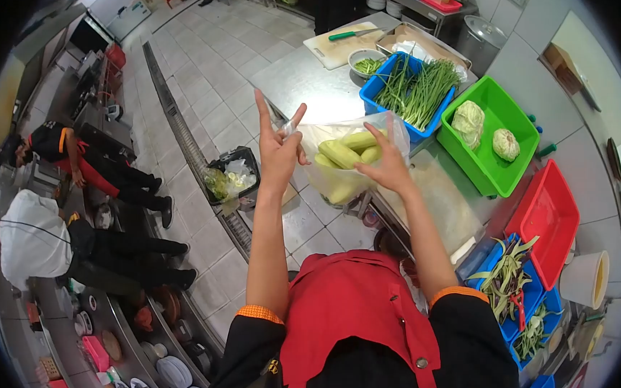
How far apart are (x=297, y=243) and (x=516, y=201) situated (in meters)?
1.33

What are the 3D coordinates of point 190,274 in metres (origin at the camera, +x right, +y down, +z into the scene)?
(-0.962, 0.628, 1.498)

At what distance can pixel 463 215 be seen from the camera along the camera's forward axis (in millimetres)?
579

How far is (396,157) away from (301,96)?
1.449 ft

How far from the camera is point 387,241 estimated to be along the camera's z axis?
1256 millimetres

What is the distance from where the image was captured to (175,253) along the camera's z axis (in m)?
1.58

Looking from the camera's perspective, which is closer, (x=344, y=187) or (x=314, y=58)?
(x=344, y=187)

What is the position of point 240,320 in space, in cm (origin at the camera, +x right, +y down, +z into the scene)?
(-12.2, 21.5, 32.3)

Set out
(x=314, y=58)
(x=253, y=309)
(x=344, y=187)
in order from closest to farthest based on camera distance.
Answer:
(x=253, y=309)
(x=344, y=187)
(x=314, y=58)

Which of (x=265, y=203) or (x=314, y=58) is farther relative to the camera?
(x=314, y=58)

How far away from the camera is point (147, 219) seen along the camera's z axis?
1.58 m

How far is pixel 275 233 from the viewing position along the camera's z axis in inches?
14.01

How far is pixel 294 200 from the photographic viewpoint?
157.5 centimetres

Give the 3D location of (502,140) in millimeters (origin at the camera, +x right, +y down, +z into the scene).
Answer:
(670, -201, 542)

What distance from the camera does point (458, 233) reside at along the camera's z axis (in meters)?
0.57

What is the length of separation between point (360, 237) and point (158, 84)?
3024mm

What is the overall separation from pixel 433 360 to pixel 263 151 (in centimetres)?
36.4

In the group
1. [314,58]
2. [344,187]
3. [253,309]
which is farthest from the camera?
[314,58]

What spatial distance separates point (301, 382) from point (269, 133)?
1.109 feet

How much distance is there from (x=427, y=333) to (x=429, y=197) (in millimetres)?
470

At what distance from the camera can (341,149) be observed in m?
0.53

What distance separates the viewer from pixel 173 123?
1.99 m
